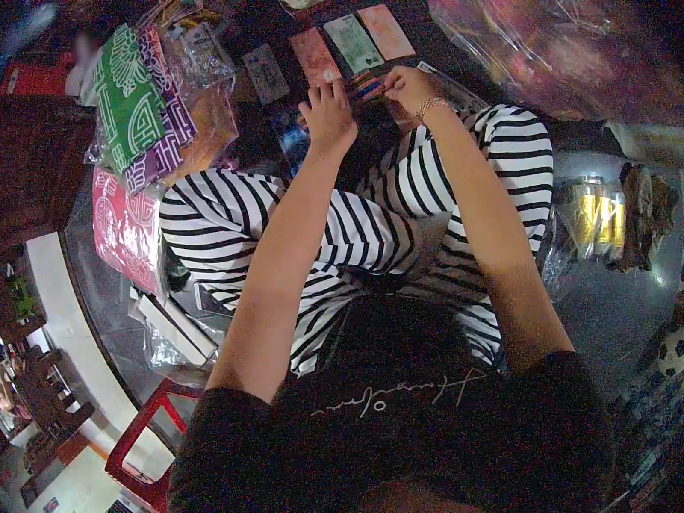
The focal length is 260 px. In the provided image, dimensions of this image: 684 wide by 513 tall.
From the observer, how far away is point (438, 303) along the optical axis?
35.8 centimetres

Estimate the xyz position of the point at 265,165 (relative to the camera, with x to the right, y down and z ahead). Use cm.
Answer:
(-14.3, -17.4, 46.4)

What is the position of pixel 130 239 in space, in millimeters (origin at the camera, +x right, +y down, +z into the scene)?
(-512, -45, 489)

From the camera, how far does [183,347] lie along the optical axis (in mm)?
682

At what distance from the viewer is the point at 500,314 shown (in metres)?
0.248

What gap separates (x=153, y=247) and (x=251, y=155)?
307 mm

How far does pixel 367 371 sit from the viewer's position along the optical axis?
0.318 meters

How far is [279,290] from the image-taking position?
291mm

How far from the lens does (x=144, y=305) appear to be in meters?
0.638

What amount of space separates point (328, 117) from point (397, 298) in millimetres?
287

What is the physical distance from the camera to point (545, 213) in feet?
0.975

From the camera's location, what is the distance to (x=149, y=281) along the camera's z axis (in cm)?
53.6

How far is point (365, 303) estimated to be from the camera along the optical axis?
14.90 inches

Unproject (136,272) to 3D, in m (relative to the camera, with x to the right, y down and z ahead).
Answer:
(-0.533, 0.037, 0.532)
